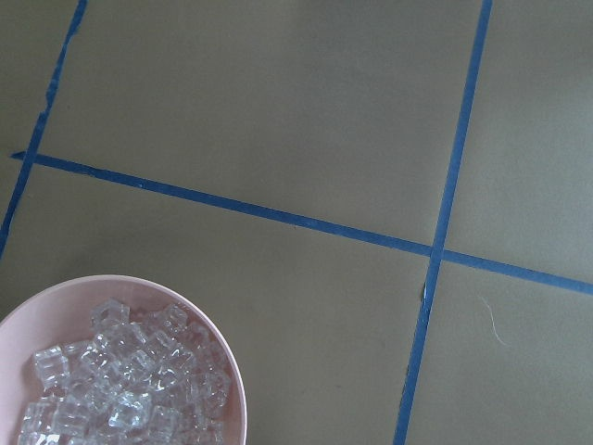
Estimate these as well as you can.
- the point at (330, 31) depth: 432 millimeters
- the point at (52, 150) camera range: 416 millimeters
- estimated depth of the point at (356, 133): 417 millimeters
